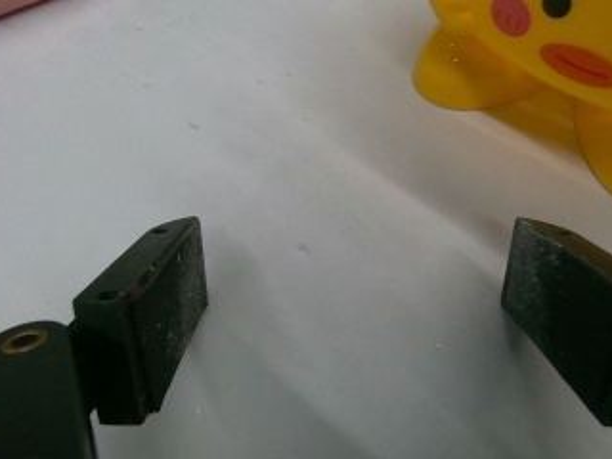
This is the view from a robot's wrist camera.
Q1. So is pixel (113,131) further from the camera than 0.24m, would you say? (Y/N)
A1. N.

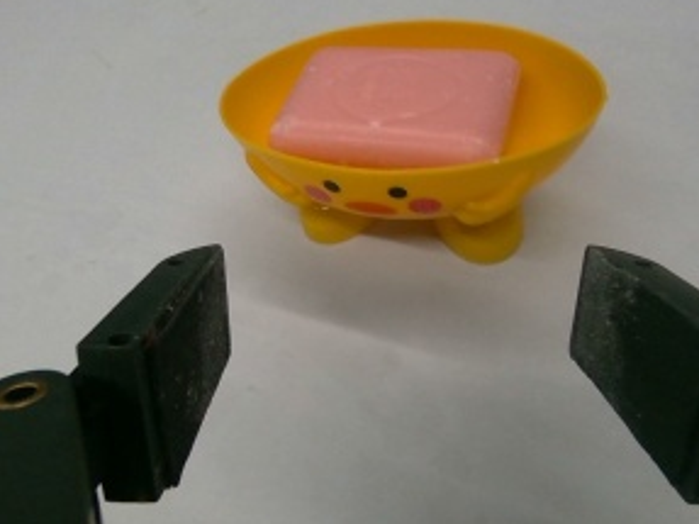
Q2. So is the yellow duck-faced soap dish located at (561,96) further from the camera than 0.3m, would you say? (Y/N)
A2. N.

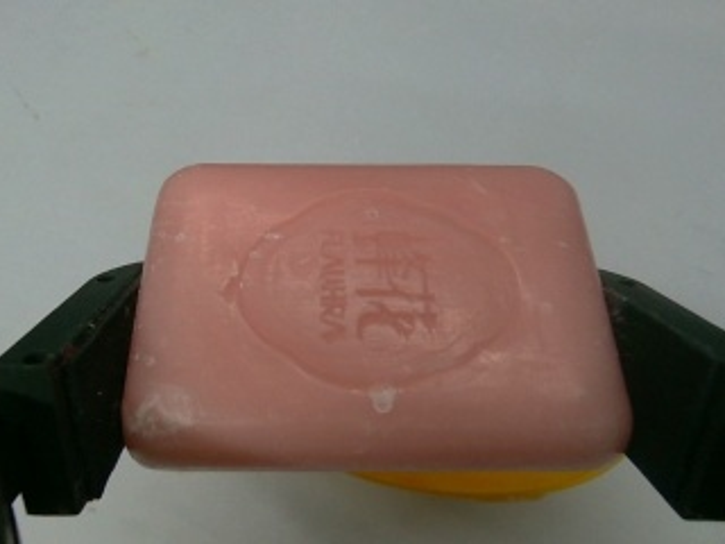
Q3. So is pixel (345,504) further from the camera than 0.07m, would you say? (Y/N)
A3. Y.

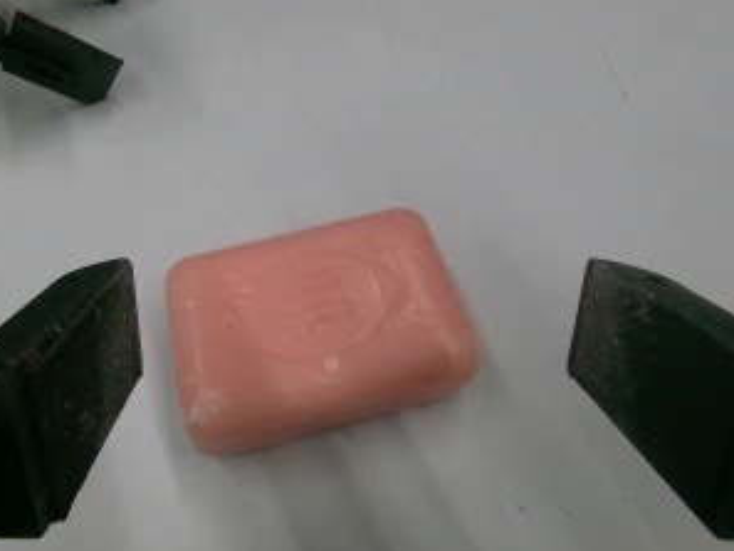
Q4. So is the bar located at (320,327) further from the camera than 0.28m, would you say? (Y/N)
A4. N.

